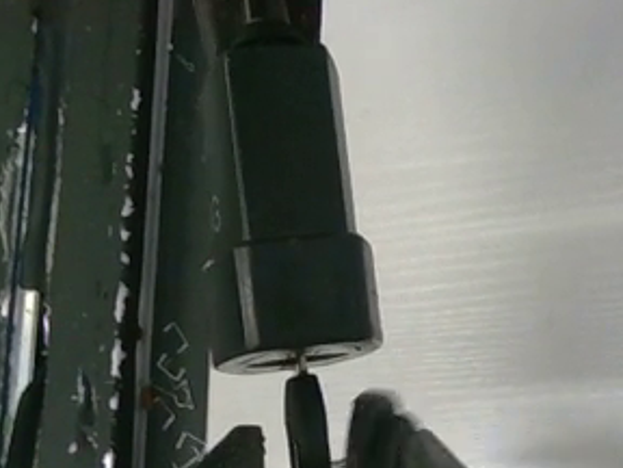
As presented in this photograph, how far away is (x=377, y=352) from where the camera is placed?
0.301 meters

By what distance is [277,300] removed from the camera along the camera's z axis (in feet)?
0.402

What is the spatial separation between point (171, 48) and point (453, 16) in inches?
5.44

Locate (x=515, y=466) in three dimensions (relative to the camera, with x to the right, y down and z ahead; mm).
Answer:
(67, 76, 268)

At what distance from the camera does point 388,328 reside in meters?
0.302

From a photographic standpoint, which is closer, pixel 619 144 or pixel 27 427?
pixel 619 144

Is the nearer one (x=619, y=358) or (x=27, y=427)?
(x=619, y=358)

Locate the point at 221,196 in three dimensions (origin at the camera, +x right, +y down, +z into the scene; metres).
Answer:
(-0.013, -0.005, 0.130)

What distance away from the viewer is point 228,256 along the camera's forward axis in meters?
0.126

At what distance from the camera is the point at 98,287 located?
36.6cm

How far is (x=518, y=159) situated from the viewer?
29.9 cm

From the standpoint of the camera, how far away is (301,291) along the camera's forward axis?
123 mm

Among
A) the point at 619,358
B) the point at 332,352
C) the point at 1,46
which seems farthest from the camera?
the point at 1,46

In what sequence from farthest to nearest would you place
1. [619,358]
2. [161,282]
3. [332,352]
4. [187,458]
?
[161,282]
[187,458]
[619,358]
[332,352]

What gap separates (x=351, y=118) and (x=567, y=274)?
0.347ft

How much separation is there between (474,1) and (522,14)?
20 millimetres

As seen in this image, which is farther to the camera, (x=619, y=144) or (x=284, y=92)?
(x=619, y=144)

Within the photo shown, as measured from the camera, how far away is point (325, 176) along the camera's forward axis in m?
0.130

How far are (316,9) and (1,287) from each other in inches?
11.18

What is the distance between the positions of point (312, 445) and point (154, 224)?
0.841 feet

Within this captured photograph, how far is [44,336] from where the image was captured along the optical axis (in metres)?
0.375

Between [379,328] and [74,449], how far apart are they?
0.842 feet

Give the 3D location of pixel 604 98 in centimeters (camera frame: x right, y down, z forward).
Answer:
(9.9, -4.5, 29.1)
